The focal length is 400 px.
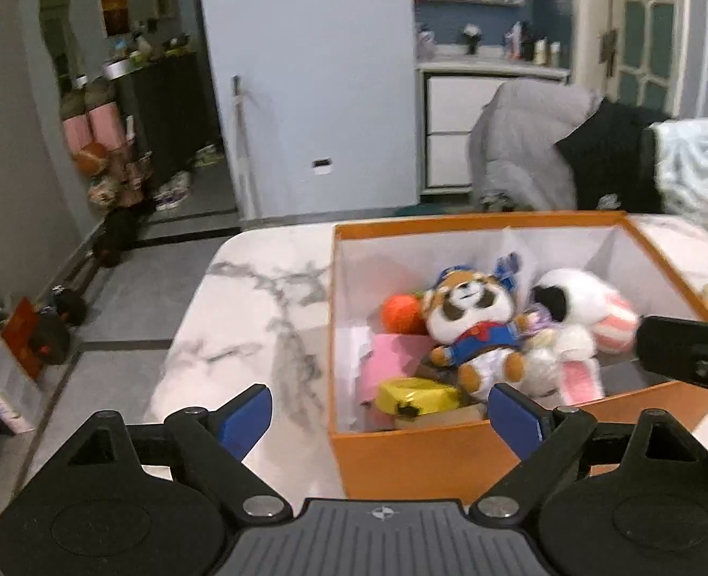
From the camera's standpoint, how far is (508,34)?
1880mm

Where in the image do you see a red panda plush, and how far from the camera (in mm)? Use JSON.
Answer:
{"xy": [468, 311], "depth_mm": 292}

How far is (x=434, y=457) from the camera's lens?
0.653ft

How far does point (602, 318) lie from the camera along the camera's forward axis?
0.979 ft

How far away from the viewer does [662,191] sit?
1.932 ft

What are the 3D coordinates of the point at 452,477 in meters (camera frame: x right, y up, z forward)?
(0.057, -0.113, 0.215)

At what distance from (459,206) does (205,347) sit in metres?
1.819

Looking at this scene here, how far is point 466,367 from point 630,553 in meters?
0.224

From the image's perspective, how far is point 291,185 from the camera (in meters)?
1.942

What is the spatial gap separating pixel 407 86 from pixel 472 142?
77.4 cm

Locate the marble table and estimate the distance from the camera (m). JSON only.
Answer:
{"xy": [254, 300], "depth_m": 0.467}

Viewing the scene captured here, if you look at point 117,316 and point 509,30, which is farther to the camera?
point 509,30

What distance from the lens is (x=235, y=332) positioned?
0.426 meters

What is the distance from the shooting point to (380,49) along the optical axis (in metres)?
1.532

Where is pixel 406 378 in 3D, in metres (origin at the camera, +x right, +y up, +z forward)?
(0.039, -0.068, 0.295)

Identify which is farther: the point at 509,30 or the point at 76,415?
the point at 509,30

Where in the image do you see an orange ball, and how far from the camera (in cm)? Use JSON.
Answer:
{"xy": [401, 311], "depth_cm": 37.2}

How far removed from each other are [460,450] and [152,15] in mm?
4015

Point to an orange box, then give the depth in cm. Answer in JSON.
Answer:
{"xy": [420, 453], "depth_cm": 19.6}

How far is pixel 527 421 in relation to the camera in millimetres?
104

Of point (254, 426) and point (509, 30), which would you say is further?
point (509, 30)
